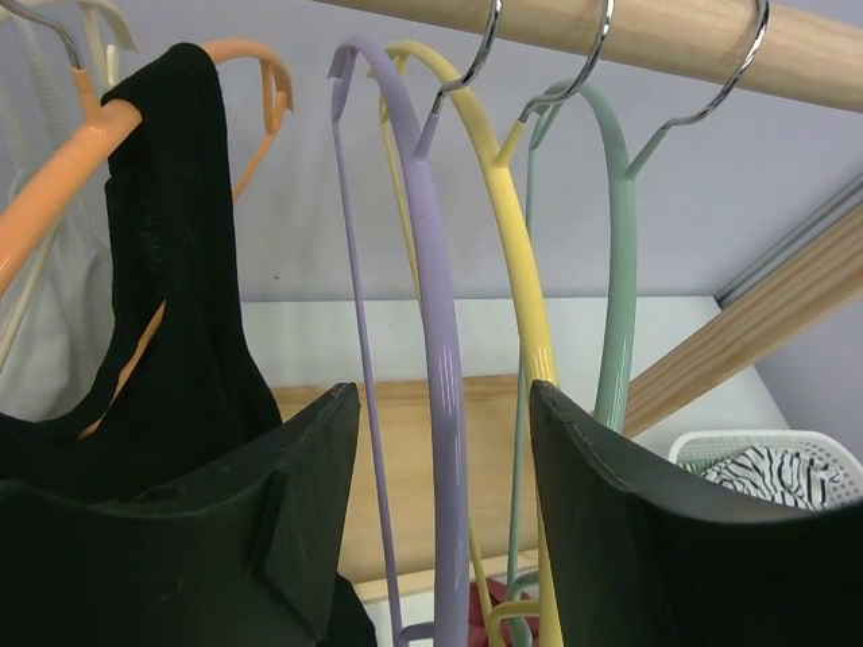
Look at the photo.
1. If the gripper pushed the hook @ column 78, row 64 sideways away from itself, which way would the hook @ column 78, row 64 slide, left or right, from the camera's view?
left
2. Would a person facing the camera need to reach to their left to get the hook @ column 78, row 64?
no
